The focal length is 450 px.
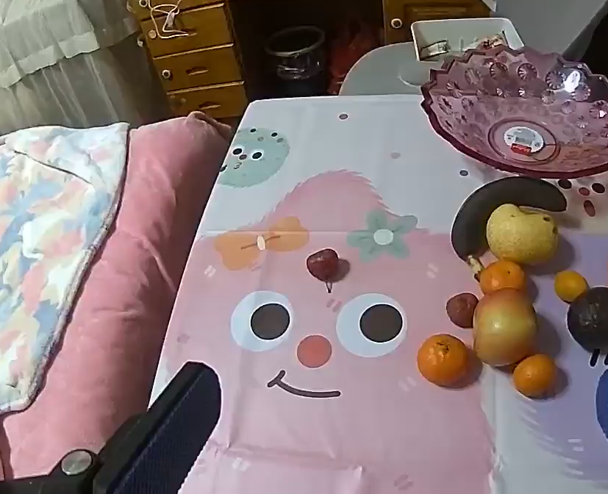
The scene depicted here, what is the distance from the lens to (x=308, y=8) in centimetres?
165.7

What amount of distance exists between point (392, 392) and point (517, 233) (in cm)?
19.0

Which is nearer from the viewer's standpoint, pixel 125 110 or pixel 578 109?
pixel 578 109

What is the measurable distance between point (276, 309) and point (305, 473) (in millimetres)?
169

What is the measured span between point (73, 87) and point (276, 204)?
135.3 cm

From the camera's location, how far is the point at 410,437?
14.16 inches

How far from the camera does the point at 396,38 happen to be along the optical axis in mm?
1299

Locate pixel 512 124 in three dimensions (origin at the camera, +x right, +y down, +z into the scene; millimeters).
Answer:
(281, -170, 558)

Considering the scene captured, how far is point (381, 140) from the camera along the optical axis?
23.08 inches

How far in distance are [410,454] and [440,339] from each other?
10.5 cm

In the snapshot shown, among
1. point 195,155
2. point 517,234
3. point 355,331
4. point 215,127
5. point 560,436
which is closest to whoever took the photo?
point 560,436

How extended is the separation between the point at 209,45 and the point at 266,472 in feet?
4.564

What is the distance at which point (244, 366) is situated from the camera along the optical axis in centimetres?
43.6

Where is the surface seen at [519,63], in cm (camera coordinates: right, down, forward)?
(30.1, -27.0, 56.4)

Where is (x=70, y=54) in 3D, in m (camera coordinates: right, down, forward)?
(-0.862, -0.655, 1.353)

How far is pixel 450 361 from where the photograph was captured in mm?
362

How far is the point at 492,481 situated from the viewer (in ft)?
1.046

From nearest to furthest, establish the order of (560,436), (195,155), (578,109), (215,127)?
(560,436) < (578,109) < (195,155) < (215,127)

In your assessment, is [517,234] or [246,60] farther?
[246,60]

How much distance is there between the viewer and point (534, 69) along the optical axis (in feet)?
1.831

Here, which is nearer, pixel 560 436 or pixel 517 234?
pixel 560 436

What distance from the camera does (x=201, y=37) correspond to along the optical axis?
139.1 centimetres

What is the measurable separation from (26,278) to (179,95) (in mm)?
1048
